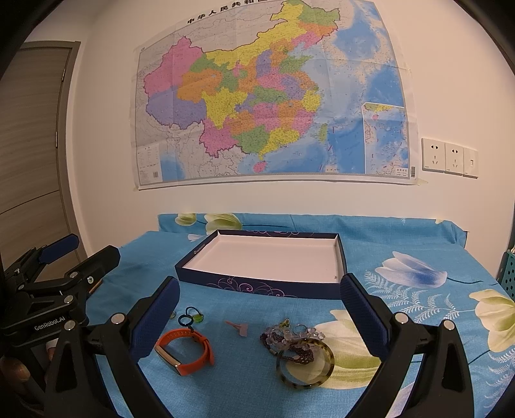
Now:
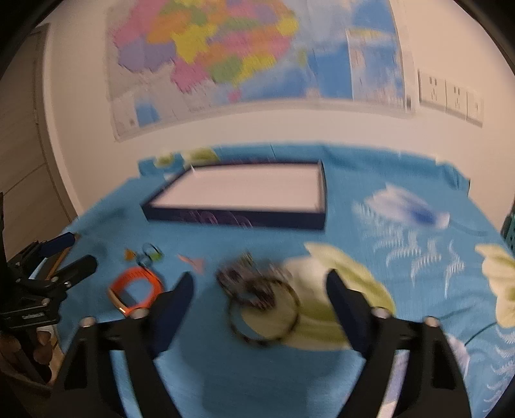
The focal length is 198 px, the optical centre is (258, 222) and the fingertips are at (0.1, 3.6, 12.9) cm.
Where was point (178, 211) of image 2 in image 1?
[212, 276]
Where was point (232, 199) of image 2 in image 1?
[262, 269]
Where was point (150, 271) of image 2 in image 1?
[197, 333]
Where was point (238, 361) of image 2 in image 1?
[288, 402]
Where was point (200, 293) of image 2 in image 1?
[247, 352]
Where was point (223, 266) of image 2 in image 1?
[267, 331]
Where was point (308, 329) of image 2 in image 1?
[340, 375]
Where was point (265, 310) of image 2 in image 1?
[305, 363]
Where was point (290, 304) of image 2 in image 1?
[325, 358]
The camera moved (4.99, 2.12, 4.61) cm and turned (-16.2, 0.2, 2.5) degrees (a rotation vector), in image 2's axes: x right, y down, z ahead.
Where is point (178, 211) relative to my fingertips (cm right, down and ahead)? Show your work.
Same point in image 1: (212, 276)
Lens distortion: too large to triangulate
Depth ≈ 27.9 cm
Right of the camera ≈ -12.1 cm
Down from the camera ≈ -1.6 cm
Offset = (right, down, depth) − fingertips = (-12.1, -1.6, 27.9) − (0.1, 3.6, 12.9) = (-12.2, -5.2, 15.0) cm
Between the fingers? no
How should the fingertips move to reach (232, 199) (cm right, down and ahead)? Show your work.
Same point in image 1: (262, 269)
Lens distortion: small
Corrected for the turn = (262, 269) rotated by (16.2, -0.2, -2.5) degrees = (262, 212)
Parallax in x = 262 − 232 = 30 px
Pixels from centre = 262 − 258 = 4 px
Depth = (focal length × move right − pixels from centre × move ahead) / parallax = (198 × 4.99 − 4 × 4.61) / 30 = (988.02 − 18.44) / 30 = 969.58 / 30 = 32.3 cm
Right of the camera = (x − centre x) × depth / focal length = (232 − 258) × 32.3 / 198 = -4.2 cm
Down from the camera = (y − centre y) × depth / focal length = (199 − 222) × 32.3 / 198 = -3.8 cm
Offset = (right, down, depth) − fingertips = (-4.2, -3.8, 32.3) − (0.1, 3.6, 12.9) = (-4.3, -7.4, 19.4) cm
Between the fingers? no
